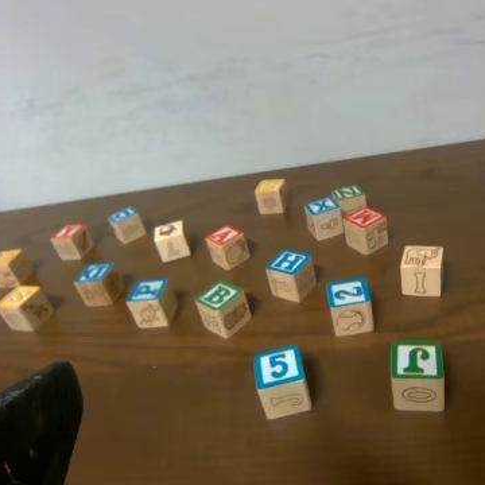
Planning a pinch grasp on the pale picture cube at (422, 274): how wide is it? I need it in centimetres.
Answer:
Looks like 3.1 cm.
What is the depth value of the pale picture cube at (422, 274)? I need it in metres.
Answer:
Roughly 0.340 m.
